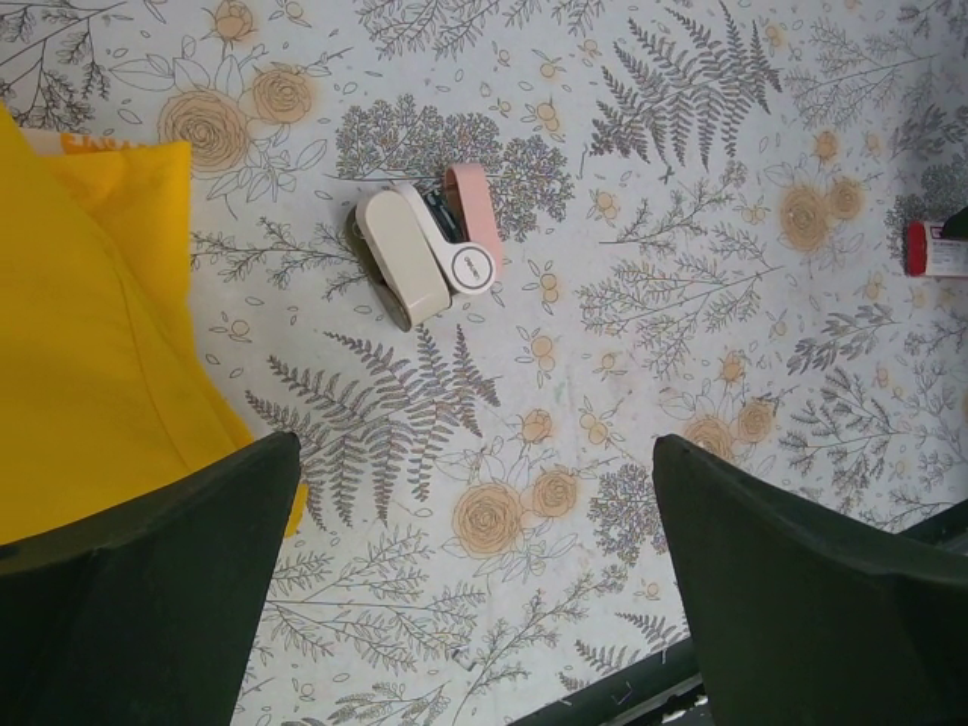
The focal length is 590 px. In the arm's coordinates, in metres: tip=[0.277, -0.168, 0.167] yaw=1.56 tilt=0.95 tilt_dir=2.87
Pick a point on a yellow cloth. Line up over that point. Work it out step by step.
Yellow cloth: pixel (112, 415)
Where the gripper would land: (374, 417)
Error right in the picture ≈ -0.098 m
Error up in the picture ≈ 0.006 m
Picture right, in the arm's axes = (cos(yaw), sin(yaw)) = (cos(1.56), sin(1.56)) = (0.011, 1.000)
Picture up, in the arm's axes = (-sin(yaw), cos(yaw)) = (-1.000, 0.011)
Move = error right * picture right + error up * picture up = -0.098 * (0.011, 1.000) + 0.006 * (-1.000, 0.011) = (-0.007, -0.098) m
New position = tip + move = (0.277, -0.168) + (-0.007, -0.098) = (0.270, -0.266) m
Distance to move = sqrt((-0.007)^2 + (-0.098)^2) = 0.098 m
Already lined up (within 0.02 m)? 0.098 >= 0.02, so no
